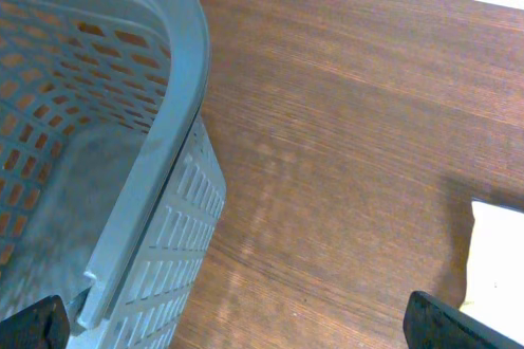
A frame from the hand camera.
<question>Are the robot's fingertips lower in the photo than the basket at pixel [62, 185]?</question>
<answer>Yes.</answer>
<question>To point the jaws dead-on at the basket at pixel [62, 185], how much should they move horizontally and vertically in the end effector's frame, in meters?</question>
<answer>It's 0.227 meters to the left and 0.115 meters down in the gripper's frame.</answer>
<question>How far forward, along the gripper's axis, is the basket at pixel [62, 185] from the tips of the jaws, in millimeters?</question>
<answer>Still 327 millimeters.</answer>
